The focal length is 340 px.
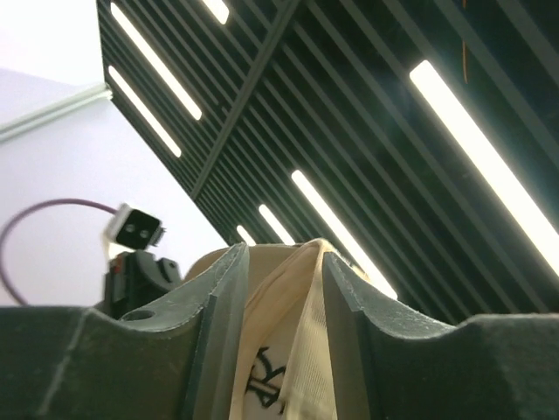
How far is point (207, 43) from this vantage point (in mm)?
2194

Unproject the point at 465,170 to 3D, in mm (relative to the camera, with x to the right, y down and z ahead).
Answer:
(823, -195, 1539)

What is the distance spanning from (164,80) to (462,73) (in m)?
2.26

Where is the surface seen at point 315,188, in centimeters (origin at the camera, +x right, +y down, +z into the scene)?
(20.9, -16.6, 231.7)

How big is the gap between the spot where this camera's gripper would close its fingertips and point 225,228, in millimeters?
3616

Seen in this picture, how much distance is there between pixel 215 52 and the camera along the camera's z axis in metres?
2.20

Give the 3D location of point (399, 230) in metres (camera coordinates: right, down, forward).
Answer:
(0.691, 0.105, 2.053)

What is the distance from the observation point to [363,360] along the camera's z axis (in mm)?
71

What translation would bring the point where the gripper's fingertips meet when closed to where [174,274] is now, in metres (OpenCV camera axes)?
(-0.110, 0.043, 0.191)

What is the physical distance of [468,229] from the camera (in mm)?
1695

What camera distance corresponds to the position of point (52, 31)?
0.68 m

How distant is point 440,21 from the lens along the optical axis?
1.26 m

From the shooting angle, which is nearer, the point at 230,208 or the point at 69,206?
the point at 69,206

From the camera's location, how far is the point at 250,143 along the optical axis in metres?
2.49

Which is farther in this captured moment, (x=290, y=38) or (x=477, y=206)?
(x=290, y=38)

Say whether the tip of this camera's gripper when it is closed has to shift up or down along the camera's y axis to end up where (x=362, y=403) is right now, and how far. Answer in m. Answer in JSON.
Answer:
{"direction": "down", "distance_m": 0.023}

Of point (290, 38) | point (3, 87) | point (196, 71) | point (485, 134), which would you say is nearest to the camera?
point (3, 87)

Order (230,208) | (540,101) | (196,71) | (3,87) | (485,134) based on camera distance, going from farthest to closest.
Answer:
1. (230,208)
2. (196,71)
3. (485,134)
4. (540,101)
5. (3,87)

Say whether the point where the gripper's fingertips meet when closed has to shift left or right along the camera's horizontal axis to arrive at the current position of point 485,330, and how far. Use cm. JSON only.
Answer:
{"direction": "right", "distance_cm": 2.1}

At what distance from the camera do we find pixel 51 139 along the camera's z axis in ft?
2.78

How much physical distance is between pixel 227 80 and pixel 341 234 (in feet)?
4.24

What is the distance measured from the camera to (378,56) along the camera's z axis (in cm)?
152.2

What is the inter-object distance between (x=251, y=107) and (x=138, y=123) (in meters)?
1.76

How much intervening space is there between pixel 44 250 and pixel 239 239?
282.9 cm

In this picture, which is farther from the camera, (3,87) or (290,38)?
(290,38)

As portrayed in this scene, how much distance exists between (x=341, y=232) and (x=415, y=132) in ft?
3.15

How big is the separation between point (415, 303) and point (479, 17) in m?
1.72
